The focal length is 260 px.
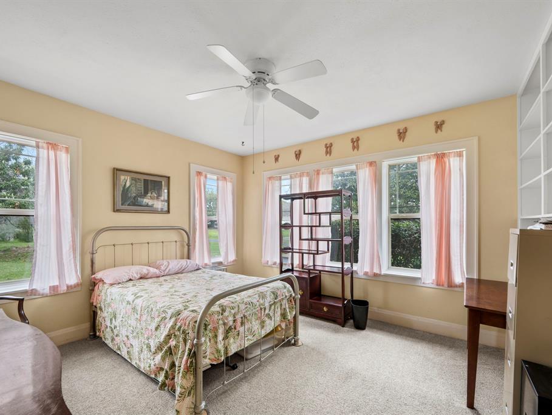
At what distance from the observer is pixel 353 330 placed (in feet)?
11.3

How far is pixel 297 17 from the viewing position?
5.83 feet

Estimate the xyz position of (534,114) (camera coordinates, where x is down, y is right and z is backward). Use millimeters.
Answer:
(-845, 2341, -2464)

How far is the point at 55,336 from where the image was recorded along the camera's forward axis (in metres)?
2.79

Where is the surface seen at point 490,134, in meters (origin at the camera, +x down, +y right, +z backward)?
(-0.83, 2.45, -3.08)

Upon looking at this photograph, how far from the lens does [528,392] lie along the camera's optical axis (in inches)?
47.9

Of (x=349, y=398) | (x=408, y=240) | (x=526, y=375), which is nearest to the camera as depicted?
(x=526, y=375)

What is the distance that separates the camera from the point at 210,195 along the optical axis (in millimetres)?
4749

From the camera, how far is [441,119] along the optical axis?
11.1 feet

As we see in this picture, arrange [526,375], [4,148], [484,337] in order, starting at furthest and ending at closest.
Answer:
[484,337]
[4,148]
[526,375]

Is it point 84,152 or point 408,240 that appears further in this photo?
point 408,240

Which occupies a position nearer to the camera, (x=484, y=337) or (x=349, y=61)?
(x=349, y=61)

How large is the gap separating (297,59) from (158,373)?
2.79m

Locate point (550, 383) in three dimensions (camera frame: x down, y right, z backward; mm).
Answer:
(747, 1166, -1159)

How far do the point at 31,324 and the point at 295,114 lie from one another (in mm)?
3718

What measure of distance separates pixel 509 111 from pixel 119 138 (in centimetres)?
467

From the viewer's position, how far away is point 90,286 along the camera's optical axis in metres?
3.06

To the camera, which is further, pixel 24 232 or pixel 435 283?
pixel 435 283

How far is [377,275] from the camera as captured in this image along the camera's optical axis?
149 inches

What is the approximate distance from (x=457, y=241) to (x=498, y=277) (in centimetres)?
53

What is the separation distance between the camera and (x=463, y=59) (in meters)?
2.27

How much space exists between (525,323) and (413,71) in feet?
6.96

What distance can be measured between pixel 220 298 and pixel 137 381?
46.6 inches
